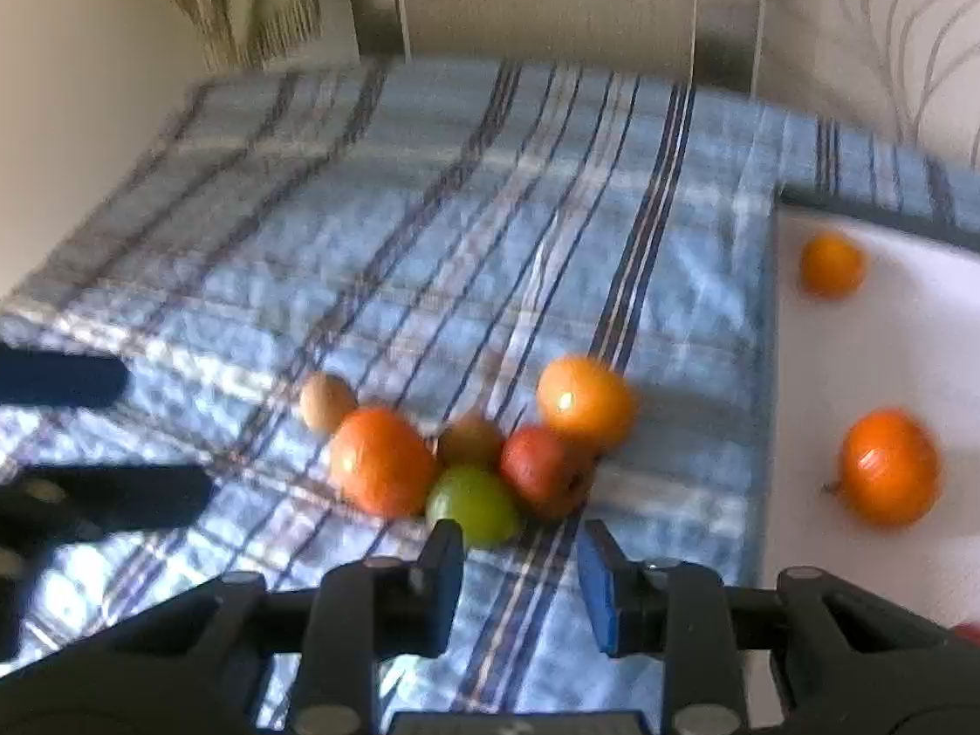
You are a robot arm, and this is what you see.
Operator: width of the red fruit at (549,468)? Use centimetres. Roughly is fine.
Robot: 3 cm.
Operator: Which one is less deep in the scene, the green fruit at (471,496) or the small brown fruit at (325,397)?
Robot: The green fruit.
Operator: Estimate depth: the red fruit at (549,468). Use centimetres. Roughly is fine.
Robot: 21 cm.
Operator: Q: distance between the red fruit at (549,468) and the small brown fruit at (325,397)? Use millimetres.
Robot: 92 mm.
